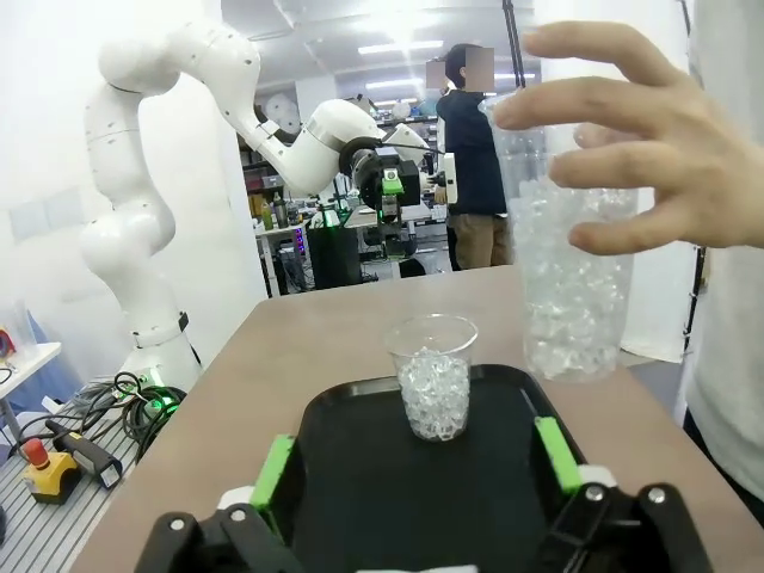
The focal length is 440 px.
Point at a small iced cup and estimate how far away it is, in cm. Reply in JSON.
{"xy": [432, 376], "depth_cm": 37.9}
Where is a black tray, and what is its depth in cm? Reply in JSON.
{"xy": [359, 479], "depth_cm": 36.2}
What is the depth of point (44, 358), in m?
0.870
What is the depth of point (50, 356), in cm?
89.7
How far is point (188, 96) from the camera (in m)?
1.541
